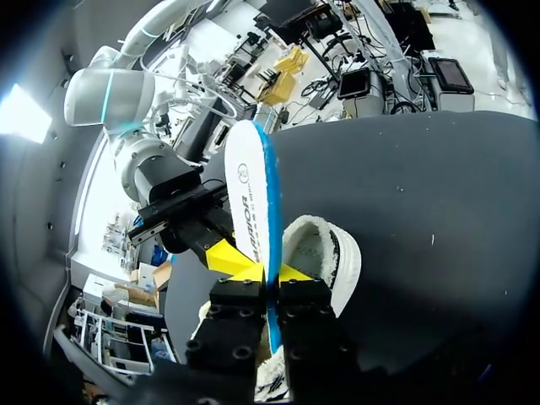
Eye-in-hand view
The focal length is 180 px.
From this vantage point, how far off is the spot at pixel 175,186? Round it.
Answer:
17 cm
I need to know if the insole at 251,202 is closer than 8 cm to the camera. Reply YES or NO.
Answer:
NO
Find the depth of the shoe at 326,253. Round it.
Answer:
13 cm
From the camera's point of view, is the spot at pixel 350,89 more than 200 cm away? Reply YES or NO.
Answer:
NO
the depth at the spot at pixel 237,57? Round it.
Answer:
412 cm
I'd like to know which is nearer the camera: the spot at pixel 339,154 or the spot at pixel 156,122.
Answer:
the spot at pixel 339,154
